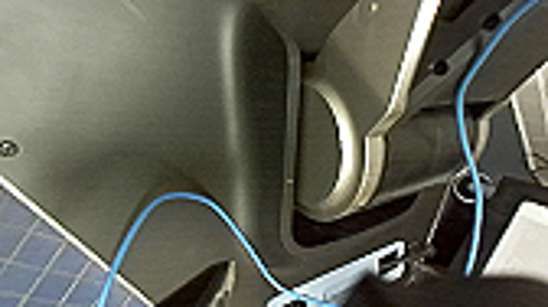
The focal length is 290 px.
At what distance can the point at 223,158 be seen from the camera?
239 mm

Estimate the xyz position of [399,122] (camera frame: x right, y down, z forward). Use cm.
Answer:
(8.3, -2.5, 18.6)

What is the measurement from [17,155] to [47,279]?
432 millimetres

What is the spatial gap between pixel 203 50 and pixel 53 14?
91mm

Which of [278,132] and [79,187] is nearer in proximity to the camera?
[79,187]

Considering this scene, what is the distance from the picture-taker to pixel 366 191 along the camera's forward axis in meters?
0.203

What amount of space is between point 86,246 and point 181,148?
90mm

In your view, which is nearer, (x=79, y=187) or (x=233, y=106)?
(x=79, y=187)

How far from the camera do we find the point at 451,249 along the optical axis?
1145 millimetres

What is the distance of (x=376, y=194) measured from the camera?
0.699ft

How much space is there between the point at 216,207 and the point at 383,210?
0.208 metres

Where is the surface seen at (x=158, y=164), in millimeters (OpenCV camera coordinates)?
(-82, 2, 213)

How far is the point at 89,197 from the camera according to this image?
0.191m

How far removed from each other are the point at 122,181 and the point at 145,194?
0.060 feet

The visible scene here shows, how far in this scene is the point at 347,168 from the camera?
0.199 meters

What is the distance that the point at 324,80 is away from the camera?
21.0 cm

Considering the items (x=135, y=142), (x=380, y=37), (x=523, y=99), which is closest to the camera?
(x=380, y=37)

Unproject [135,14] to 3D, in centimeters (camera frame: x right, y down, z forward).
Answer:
(-8.8, -9.6, 19.1)

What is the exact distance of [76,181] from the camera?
18.6 centimetres

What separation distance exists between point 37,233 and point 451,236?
4.385ft

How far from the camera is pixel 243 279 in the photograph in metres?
0.268

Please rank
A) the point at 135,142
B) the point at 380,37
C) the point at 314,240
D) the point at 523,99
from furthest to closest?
the point at 523,99
the point at 314,240
the point at 135,142
the point at 380,37

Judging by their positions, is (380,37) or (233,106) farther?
(233,106)
